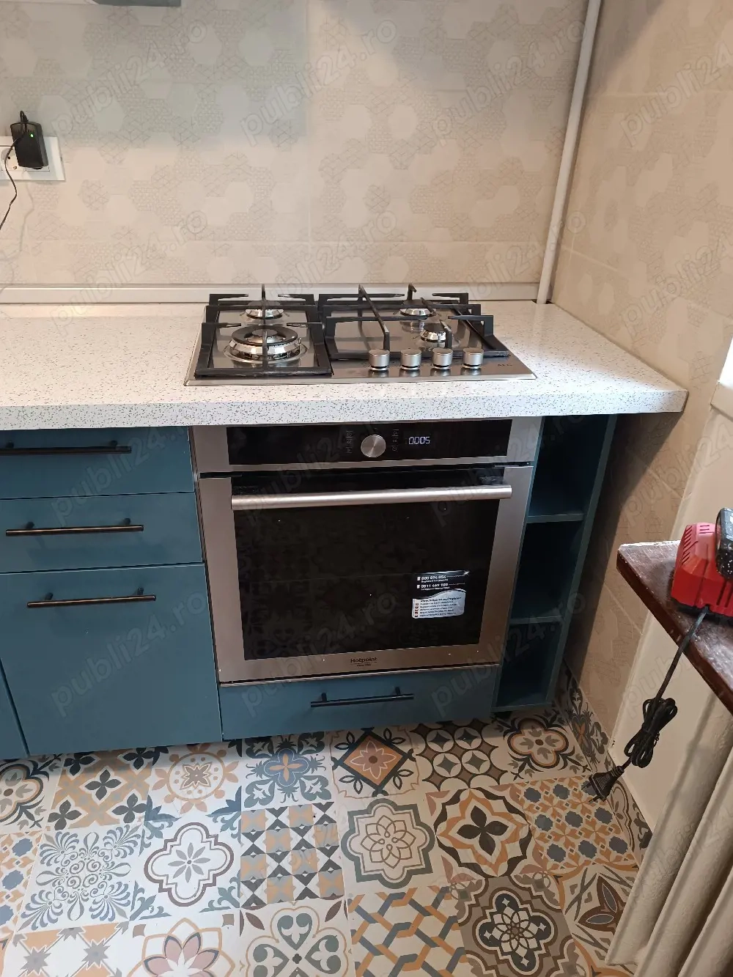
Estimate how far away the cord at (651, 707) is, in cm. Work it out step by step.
Opposite edges: (707, 613), (585, 792)
Real span: about 26.6 cm
Apparent span = sqrt((707 - 585)^2 + (792 - 613)^2) = 217 px
Focal length: about 680 px
Distance from the camera = focal length * real span / apparent span = 680 * 26.6 / 217 = 83.4 cm
